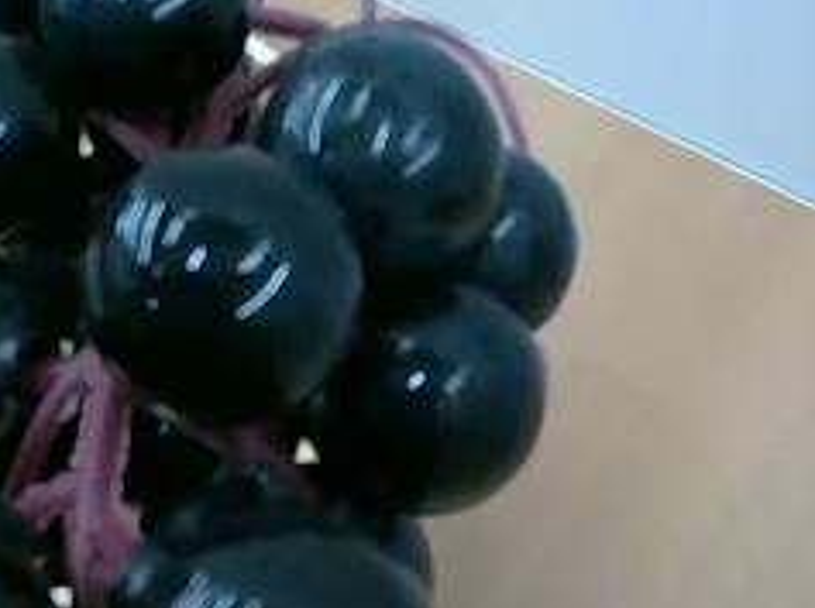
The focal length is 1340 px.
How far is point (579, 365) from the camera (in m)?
0.331
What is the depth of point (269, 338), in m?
0.100
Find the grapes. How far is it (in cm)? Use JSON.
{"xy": [166, 334], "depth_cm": 9.9}
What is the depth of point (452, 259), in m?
0.116
